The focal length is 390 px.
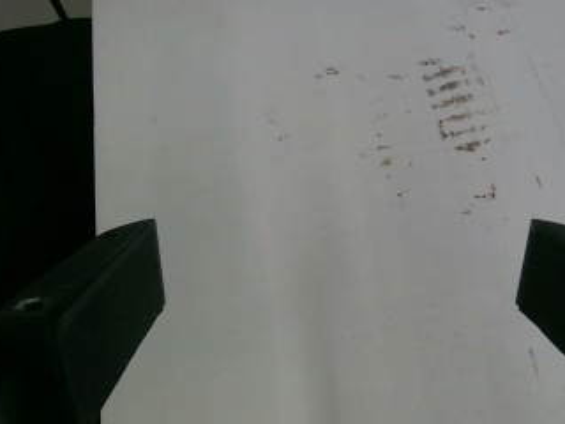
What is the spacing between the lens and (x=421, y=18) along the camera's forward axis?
26.7cm

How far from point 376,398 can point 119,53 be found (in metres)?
0.278

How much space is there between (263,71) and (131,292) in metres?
0.215

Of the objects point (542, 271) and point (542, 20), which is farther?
point (542, 20)

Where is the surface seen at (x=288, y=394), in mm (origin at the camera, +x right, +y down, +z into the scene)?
(4, 99, 208)

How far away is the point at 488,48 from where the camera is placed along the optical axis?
0.257m

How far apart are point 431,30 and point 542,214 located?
0.146m

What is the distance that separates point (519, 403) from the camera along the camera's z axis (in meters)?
0.197

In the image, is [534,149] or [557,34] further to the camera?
[557,34]

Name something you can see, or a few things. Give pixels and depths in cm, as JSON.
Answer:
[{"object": "white table", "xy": [285, 265], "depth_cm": 22.7}]

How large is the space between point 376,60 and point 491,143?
0.094 metres

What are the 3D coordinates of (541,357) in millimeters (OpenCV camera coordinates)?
(143, 80, 202)

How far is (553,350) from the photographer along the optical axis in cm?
20.3

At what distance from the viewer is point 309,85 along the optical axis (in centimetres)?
25.8

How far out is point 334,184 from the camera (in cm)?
23.8

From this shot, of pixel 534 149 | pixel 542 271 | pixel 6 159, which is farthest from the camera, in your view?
pixel 6 159

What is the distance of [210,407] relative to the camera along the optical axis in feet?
0.686

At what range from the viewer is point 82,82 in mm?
398
